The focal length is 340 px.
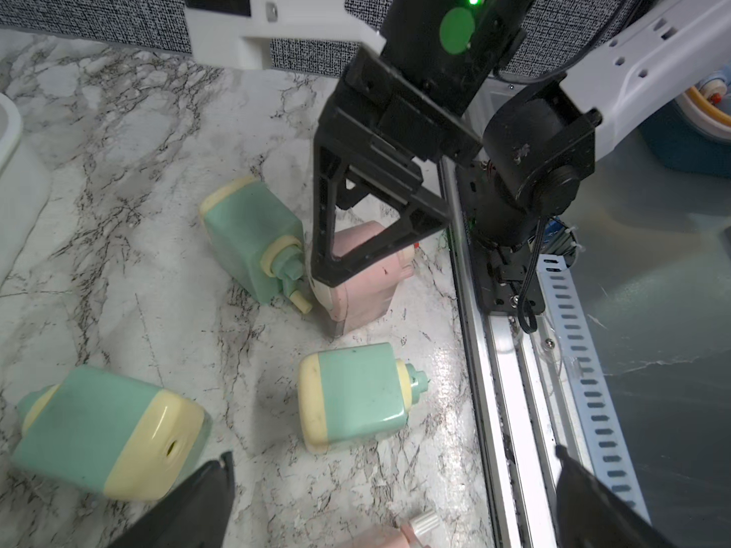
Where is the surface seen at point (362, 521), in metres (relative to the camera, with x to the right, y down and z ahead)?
(-0.002, 0.166, 0.236)

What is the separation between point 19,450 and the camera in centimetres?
16.8

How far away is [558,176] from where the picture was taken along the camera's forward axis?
242 mm

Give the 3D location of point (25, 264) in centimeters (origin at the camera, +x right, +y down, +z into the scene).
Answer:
(-27.4, -0.7, 28.9)

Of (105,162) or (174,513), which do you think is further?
(105,162)

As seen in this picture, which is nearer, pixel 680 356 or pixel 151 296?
pixel 151 296

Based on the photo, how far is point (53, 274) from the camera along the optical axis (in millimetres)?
289

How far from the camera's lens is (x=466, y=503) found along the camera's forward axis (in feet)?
0.818

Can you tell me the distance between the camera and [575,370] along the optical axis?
31.3 centimetres

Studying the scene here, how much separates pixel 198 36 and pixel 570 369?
1.191 feet

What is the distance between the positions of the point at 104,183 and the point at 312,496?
324 millimetres

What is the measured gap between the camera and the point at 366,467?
25.3cm

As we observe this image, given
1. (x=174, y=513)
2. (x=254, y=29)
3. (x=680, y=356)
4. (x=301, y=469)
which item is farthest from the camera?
(x=680, y=356)

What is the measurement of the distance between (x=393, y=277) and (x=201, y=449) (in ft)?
0.574

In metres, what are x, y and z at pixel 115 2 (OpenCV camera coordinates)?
(-0.289, -0.294, 0.419)

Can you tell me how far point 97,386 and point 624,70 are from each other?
377 mm

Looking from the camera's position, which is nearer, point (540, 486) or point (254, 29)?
point (254, 29)

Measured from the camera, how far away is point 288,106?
1.404 ft

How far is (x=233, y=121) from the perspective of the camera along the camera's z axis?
40.2cm

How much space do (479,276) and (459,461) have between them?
0.161 m

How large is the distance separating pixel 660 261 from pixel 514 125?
0.310 m

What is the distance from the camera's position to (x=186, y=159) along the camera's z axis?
365mm

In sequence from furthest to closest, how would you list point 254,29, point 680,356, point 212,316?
point 680,356, point 212,316, point 254,29
